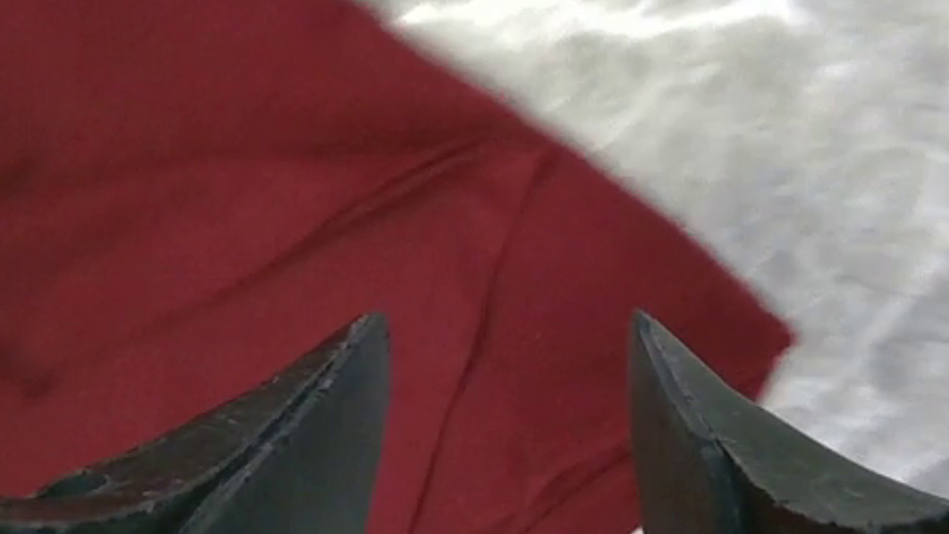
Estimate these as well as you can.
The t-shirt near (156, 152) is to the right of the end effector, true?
No.

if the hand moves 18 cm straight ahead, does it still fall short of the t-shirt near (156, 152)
No.

